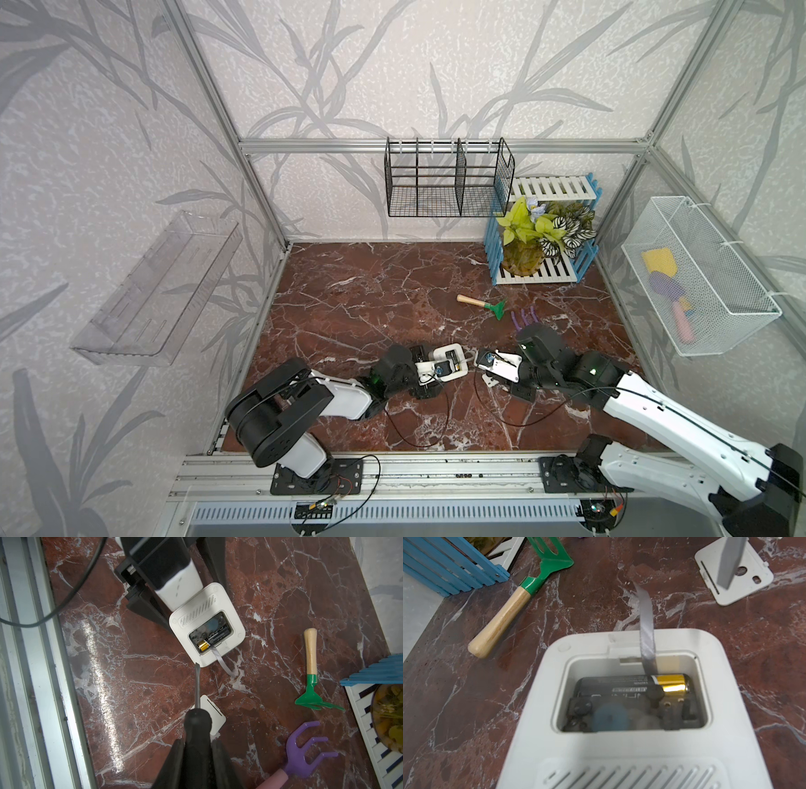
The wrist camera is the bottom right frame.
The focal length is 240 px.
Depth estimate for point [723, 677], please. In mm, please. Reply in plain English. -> Point [723, 677] is at a depth of 89 mm.
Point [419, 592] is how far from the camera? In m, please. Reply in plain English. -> From where the picture was taken, point [419, 592] is about 0.493 m away.
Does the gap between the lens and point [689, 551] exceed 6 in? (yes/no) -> yes
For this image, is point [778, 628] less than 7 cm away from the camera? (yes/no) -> no
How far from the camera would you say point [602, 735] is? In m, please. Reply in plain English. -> Looking through the camera, point [602, 735] is about 0.080 m away.
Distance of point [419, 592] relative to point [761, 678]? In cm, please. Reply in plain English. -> From point [761, 678] to point [419, 592] it is 58.8 cm.
